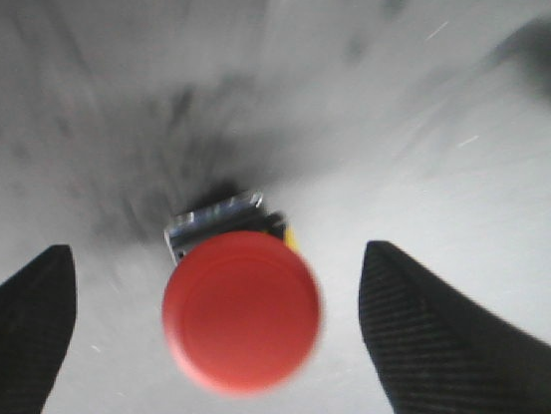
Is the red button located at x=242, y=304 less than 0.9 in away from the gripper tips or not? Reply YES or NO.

YES.

